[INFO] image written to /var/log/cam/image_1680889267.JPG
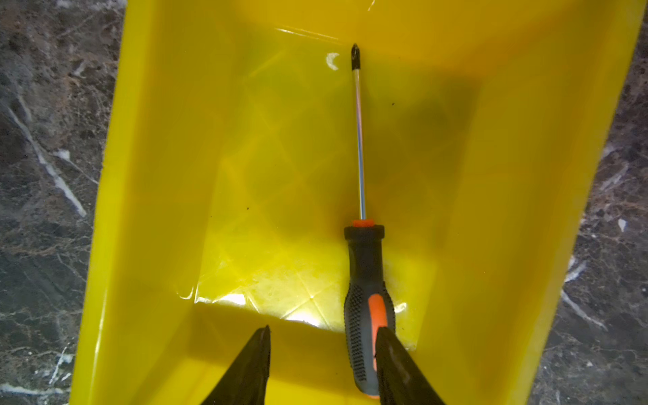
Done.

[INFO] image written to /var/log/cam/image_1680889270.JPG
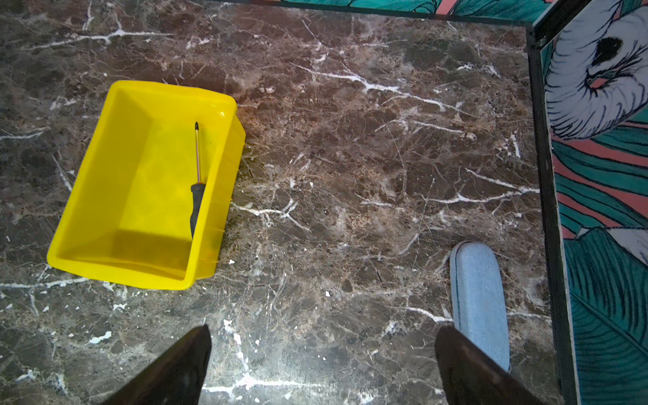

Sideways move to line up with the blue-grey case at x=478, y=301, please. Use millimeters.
205 to the right
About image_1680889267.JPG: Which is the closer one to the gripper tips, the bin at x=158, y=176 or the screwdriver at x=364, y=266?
screwdriver
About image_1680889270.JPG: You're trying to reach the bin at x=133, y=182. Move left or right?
left
